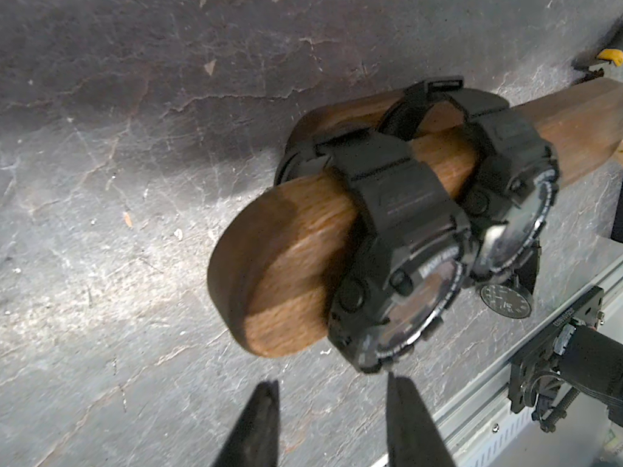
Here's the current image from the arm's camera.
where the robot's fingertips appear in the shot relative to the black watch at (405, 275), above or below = below
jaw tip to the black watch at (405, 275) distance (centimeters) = 3.4
